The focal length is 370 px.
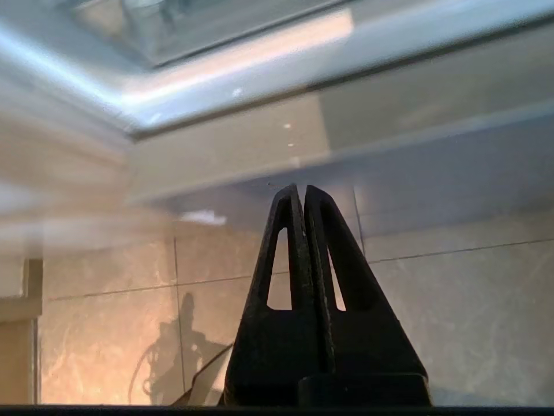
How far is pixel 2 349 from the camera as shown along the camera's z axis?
4.770 feet

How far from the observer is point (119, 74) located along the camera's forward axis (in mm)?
308

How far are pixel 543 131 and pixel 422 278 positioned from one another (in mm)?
732

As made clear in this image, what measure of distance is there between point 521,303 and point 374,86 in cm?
86.8

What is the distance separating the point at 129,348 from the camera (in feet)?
4.505

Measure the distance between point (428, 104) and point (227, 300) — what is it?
3.586 feet

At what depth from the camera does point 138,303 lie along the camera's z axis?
1.401 meters

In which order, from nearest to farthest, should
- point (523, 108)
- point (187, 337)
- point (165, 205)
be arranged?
point (523, 108)
point (165, 205)
point (187, 337)

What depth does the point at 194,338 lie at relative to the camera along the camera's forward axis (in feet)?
4.204

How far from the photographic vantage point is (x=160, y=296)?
1374 mm

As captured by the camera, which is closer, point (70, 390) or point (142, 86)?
point (142, 86)

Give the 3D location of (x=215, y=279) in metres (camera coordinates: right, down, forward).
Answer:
(-0.218, 0.251, 1.305)

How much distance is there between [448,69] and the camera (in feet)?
0.966

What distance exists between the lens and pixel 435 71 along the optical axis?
29.8 cm

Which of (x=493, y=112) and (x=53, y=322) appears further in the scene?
(x=53, y=322)

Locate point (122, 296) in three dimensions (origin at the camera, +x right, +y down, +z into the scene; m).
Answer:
(-0.606, 0.347, 1.439)

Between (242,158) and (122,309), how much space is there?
1302mm

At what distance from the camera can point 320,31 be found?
0.942 ft

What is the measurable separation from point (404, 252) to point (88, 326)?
1242 mm

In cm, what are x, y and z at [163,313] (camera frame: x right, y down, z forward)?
(-41.9, 38.6, 135.3)

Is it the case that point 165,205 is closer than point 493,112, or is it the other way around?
point 493,112

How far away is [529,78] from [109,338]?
1.532 metres

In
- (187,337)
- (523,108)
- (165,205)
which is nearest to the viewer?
(523,108)
